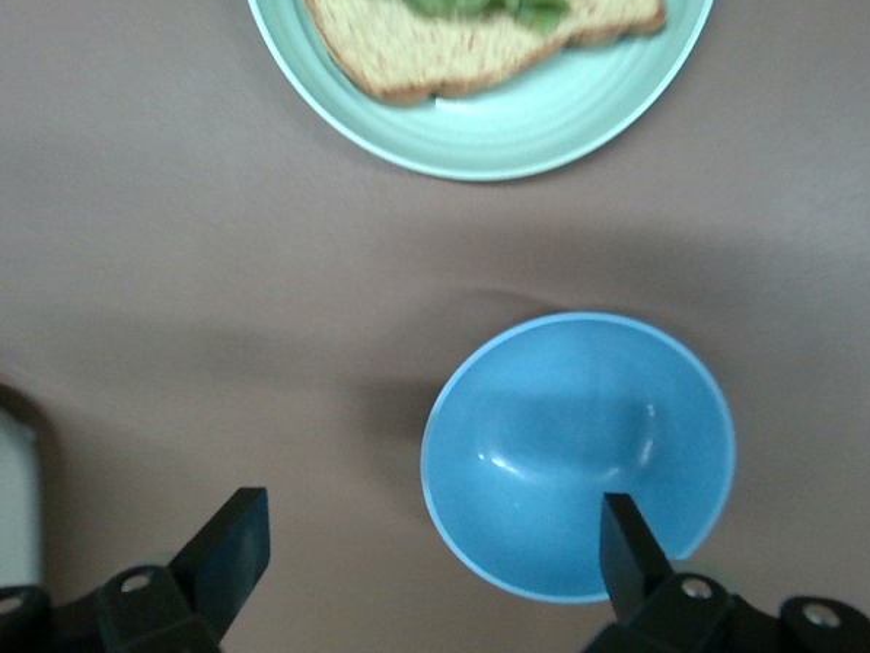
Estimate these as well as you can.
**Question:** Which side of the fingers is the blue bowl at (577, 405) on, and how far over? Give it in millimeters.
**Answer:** 64 mm to the right to line up with the blue bowl at (577, 405).

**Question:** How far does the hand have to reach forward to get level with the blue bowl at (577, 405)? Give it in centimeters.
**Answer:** It's 12.2 cm.

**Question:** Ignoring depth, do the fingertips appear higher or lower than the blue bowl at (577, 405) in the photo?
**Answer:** The fingertips are lower in the photo.

